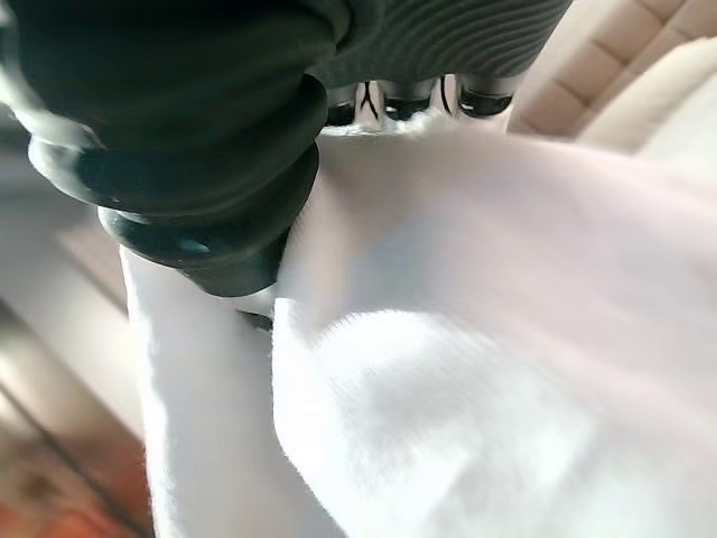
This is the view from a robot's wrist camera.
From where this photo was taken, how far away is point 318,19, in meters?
0.056 m
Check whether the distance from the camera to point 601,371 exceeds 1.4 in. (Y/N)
Y
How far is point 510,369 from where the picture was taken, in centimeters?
7.8 cm
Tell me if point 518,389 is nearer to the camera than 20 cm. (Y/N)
Y
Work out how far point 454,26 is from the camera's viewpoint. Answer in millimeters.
72 mm
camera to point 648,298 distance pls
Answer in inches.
3.6 in
